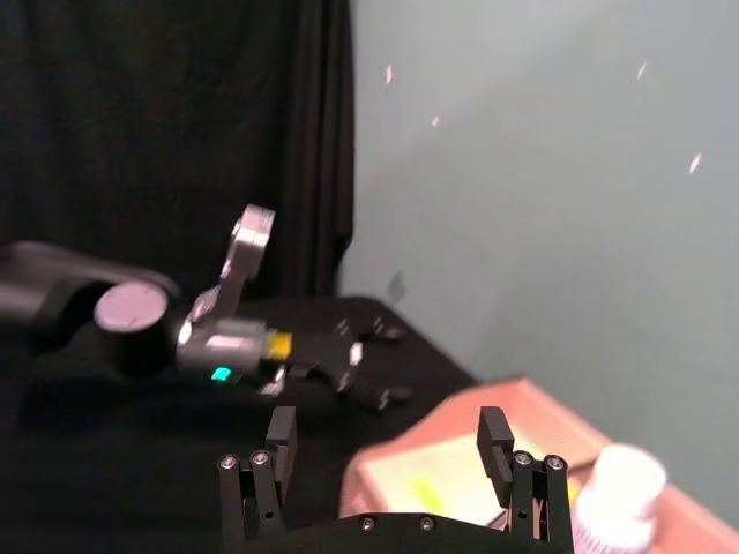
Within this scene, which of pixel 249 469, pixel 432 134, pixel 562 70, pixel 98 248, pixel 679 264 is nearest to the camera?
pixel 249 469

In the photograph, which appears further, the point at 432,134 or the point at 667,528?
the point at 432,134

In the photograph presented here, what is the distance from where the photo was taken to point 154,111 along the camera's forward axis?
84.3 cm

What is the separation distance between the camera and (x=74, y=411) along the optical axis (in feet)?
1.739

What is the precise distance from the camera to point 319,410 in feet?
1.930

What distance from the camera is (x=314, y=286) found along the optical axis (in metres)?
1.106

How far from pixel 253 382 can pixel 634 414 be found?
410 mm

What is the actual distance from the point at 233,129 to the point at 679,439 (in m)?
0.892

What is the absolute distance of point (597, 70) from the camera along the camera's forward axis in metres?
0.507

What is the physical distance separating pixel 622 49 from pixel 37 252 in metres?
0.625

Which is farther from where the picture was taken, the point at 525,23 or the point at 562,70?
the point at 525,23

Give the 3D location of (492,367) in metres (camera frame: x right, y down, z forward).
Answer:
(0.193, 0.138, 0.693)

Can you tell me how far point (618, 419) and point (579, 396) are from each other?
0.052 m

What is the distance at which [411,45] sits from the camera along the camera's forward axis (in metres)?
0.822

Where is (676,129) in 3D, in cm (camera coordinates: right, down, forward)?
(30.2, -14.4, 43.9)

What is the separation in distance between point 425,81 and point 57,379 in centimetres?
72.5

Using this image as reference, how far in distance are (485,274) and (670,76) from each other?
338 mm

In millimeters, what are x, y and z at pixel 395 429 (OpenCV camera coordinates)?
(37, 192, 572)

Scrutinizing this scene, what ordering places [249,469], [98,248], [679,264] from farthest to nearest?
[98,248] → [679,264] → [249,469]

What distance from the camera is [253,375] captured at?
17.14 inches

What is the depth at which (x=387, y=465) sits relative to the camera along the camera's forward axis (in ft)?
1.282

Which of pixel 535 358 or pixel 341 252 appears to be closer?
pixel 535 358

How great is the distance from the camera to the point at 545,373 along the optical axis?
60.3 centimetres
